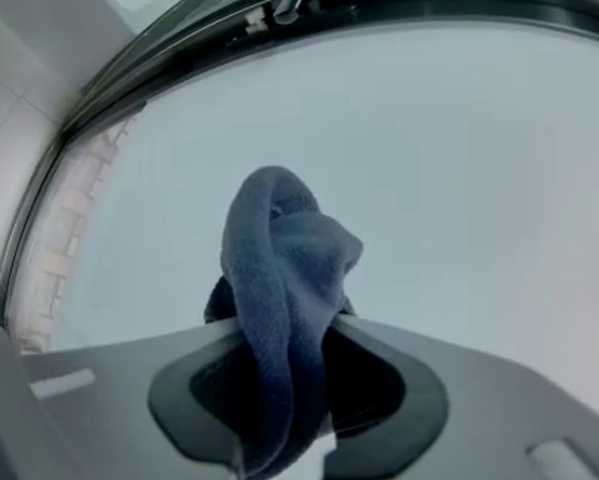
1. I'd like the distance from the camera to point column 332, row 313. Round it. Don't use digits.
Nine centimetres.
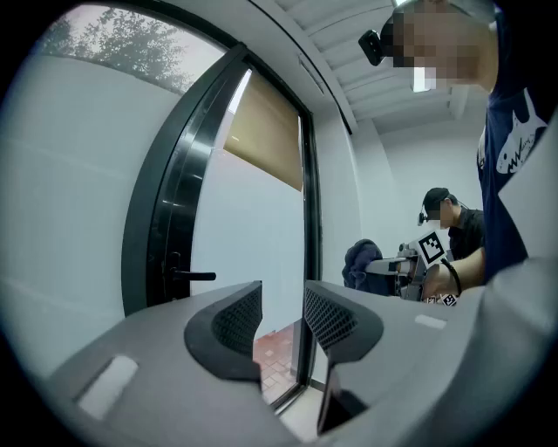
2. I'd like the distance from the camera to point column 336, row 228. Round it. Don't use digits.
Ninety centimetres.
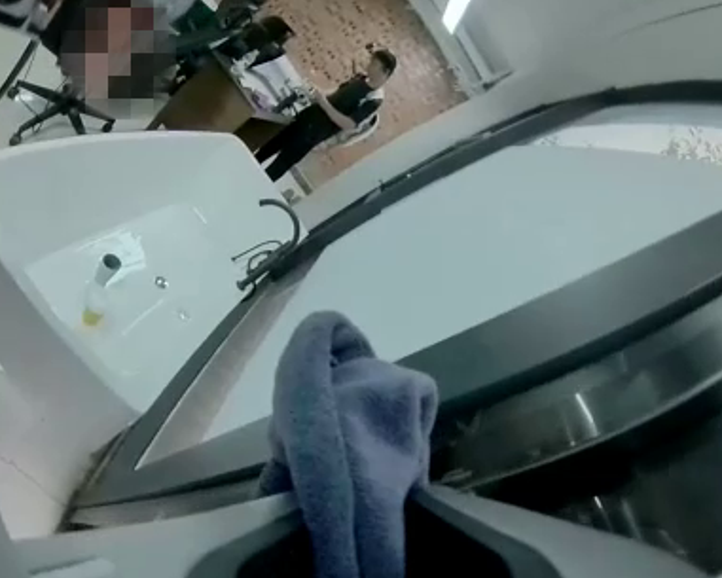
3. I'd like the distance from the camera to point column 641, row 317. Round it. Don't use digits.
Twelve centimetres.
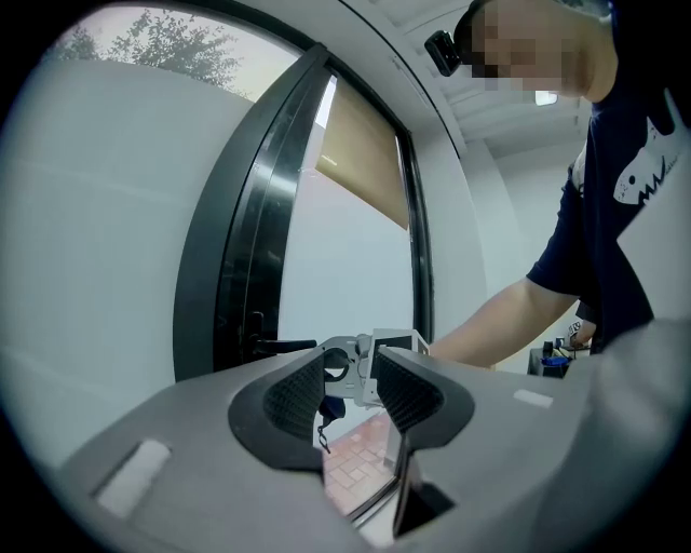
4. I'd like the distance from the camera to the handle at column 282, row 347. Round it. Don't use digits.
Twenty-seven centimetres.
